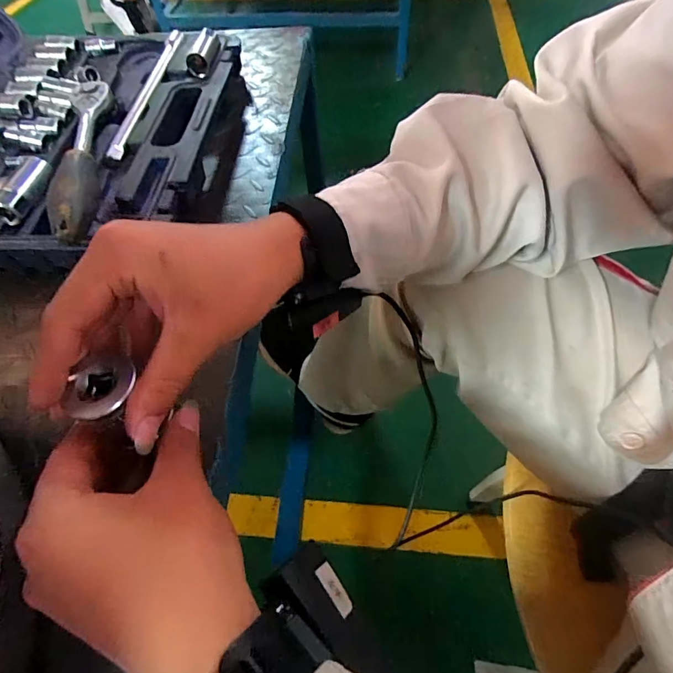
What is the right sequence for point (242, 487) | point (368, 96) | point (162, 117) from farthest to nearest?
point (368, 96) > point (242, 487) > point (162, 117)

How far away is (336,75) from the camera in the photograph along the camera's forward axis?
158.9 centimetres

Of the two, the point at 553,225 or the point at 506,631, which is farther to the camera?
the point at 506,631

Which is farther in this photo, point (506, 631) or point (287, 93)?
point (506, 631)

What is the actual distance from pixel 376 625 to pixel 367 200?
29.72 inches

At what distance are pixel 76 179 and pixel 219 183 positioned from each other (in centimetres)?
12.1

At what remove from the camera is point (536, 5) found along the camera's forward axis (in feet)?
6.42

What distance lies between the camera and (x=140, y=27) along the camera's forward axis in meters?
1.71

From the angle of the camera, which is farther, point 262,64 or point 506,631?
point 506,631

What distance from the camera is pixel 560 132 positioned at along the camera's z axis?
266 millimetres

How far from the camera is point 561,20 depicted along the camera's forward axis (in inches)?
80.08

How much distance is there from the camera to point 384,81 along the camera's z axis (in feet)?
5.48

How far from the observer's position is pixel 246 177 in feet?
1.40

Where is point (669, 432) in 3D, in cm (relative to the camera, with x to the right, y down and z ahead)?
(23.5, 6.8, 29.2)

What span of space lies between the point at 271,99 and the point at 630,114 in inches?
15.39

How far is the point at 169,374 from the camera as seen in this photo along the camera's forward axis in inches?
8.20

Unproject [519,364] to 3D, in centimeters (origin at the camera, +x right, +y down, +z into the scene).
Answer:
(16.1, 2.5, 36.5)

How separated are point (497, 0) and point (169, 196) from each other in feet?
7.40

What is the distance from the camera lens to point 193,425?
0.24m

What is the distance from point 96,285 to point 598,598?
538mm

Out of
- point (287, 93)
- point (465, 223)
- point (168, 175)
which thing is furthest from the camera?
point (287, 93)

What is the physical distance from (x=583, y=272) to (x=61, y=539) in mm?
382

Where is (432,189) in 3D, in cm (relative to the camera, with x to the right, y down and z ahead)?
(6.2, -9.4, 26.5)
